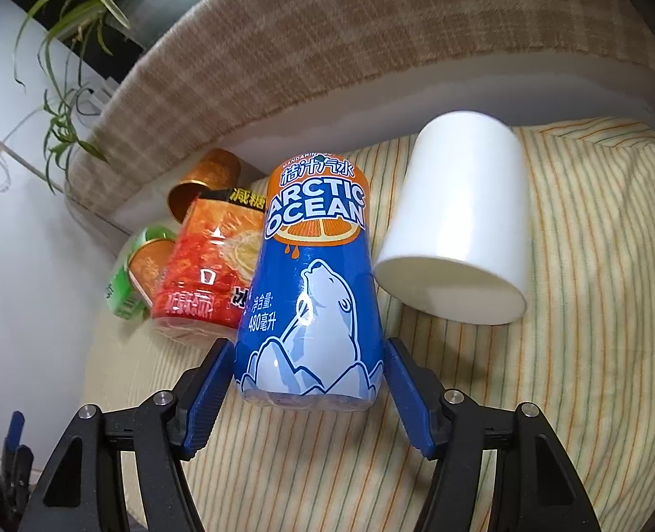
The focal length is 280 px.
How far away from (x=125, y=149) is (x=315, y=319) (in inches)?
14.02

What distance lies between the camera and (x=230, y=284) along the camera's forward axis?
14.2cm

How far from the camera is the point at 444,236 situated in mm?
90

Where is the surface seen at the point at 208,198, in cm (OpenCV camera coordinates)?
(-7.9, -4.5, 17.0)

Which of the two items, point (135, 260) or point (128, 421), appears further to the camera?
point (135, 260)

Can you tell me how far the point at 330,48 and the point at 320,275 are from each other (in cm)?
17.6

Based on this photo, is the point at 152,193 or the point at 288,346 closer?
the point at 288,346

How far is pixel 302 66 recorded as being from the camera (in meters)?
0.18

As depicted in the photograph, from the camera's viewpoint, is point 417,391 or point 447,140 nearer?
point 417,391

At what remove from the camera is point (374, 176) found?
8.49 inches

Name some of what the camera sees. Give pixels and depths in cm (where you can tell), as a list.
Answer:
- striped bedspread (589, 399)
- blue Arctic Ocean cup (314, 281): 10.5 cm

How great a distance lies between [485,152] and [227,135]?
0.25 metres

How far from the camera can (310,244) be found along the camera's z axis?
0.371ft

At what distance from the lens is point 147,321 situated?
0.29 m

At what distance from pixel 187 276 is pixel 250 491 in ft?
0.50

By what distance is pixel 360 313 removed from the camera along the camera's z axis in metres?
0.10

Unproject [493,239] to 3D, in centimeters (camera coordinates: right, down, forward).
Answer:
(5.9, -0.9, 8.6)

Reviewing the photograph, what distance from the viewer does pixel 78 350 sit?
1.253ft
